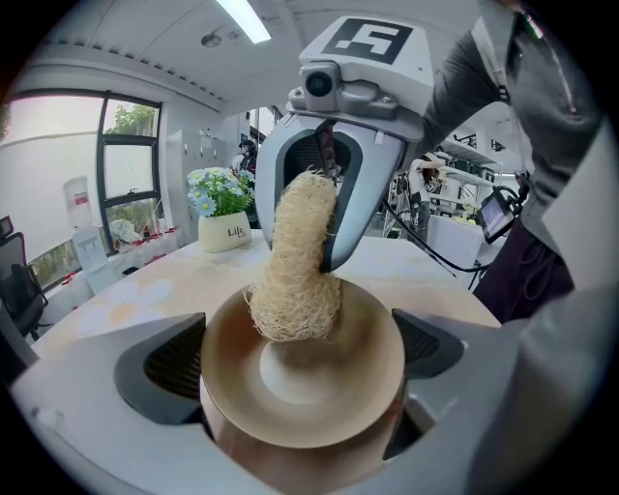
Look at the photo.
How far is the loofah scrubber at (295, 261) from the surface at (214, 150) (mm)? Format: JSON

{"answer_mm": 2711}

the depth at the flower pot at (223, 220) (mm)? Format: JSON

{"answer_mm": 282}

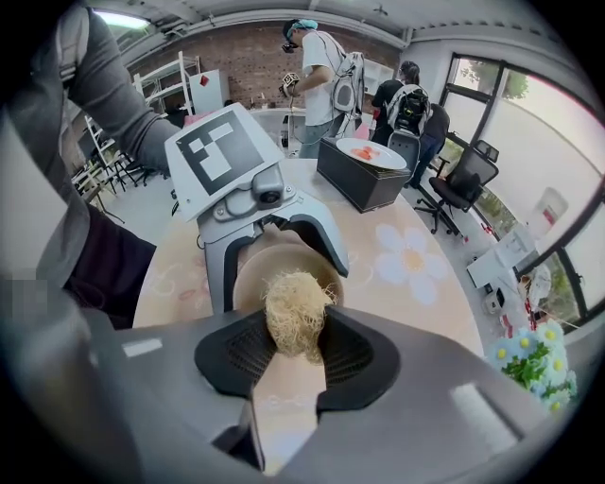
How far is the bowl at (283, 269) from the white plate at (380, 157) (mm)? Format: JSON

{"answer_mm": 274}

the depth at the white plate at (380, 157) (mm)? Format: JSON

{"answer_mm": 237}

